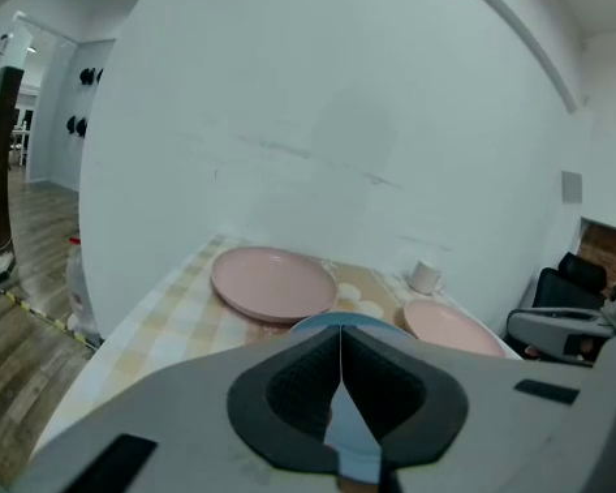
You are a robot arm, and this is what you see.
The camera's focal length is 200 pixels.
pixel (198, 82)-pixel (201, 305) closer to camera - Pixel (201, 305).
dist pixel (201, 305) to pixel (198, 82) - 22 inches.
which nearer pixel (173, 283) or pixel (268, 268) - Pixel (173, 283).
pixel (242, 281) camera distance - 15 inches.
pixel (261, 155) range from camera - 20 inches.
